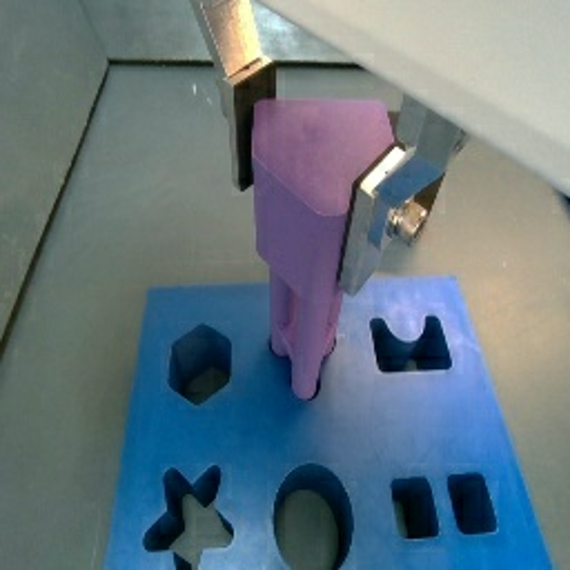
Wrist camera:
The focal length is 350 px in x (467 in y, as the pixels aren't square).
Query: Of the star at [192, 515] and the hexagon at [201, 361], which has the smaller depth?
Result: The star.
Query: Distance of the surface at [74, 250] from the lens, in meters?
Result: Around 0.326 m.
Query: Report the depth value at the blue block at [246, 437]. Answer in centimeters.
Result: Around 20.3 cm.
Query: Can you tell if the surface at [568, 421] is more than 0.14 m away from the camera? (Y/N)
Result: Y.
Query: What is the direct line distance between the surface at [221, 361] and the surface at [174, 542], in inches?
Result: Around 3.6 in.
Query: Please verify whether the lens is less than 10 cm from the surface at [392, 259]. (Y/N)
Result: N.
